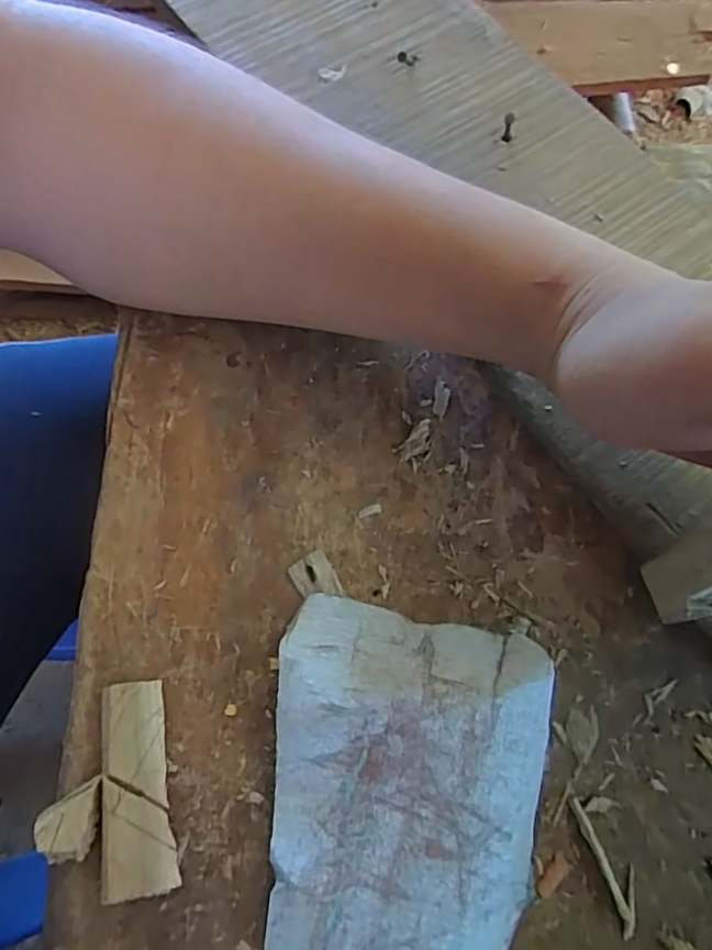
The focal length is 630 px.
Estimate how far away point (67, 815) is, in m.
0.190
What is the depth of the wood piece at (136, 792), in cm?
19.6
